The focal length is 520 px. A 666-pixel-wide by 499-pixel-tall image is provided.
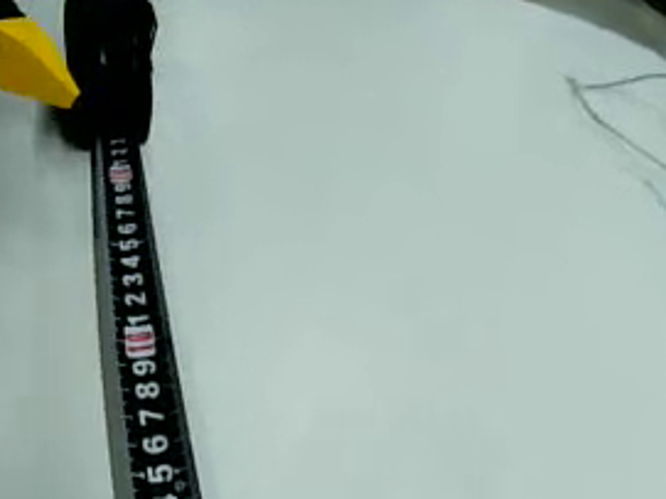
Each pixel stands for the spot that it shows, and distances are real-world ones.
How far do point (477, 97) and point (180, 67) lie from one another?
0.222 meters

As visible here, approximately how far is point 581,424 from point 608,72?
551 mm

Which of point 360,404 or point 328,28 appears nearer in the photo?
point 360,404

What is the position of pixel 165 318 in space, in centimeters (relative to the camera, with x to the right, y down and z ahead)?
(-6.0, 2.4, 18.1)

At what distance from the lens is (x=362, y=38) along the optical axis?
16.43 inches

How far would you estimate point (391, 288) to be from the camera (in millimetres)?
228

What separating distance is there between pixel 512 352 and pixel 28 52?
0.239 m

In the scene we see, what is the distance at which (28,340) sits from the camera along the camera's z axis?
169 mm

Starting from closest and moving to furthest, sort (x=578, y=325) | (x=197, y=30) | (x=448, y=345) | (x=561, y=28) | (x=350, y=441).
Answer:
1. (x=350, y=441)
2. (x=448, y=345)
3. (x=578, y=325)
4. (x=197, y=30)
5. (x=561, y=28)

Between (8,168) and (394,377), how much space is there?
0.703 ft

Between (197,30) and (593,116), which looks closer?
(197,30)

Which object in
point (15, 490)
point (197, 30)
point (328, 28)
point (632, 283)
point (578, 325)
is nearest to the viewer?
point (15, 490)

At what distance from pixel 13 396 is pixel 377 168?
0.213m

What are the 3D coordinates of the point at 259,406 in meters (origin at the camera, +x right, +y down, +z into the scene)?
(-0.025, 0.055, 0.174)

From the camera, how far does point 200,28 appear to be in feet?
1.227

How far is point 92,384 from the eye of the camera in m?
0.164

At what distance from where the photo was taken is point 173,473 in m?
0.140

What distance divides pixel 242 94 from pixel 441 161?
0.126 metres

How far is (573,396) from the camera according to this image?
0.701 ft

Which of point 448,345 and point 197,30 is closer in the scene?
point 448,345

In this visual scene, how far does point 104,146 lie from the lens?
9.47 inches

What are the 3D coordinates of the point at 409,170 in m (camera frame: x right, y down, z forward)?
(0.044, -0.045, 0.293)

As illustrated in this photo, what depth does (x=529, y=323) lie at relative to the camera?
0.236 m
